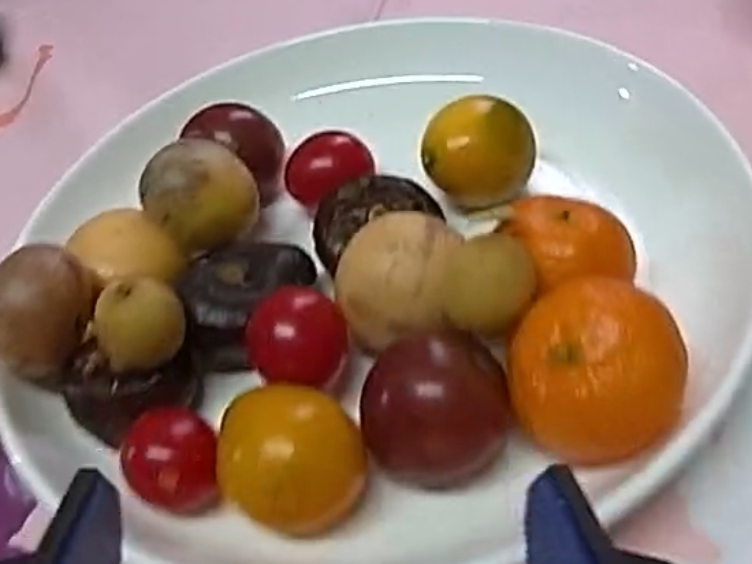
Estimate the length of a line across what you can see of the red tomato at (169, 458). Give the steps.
Physical span: about 2.8 cm
Edge pixels: (169, 407), (169, 509)
Apparent span = 509 - 407 = 102 px
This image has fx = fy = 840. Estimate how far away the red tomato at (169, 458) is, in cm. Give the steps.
Distance from the camera = focal length * physical span / apparent span = 840 * 2.8 / 102 = 23.1 cm
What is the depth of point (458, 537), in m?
0.21
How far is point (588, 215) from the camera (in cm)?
23.4
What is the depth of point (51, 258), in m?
0.25
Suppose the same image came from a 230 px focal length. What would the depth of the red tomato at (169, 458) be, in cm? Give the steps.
Distance from the camera = focal length * physical span / apparent span = 230 * 2.8 / 102 = 6.3 cm
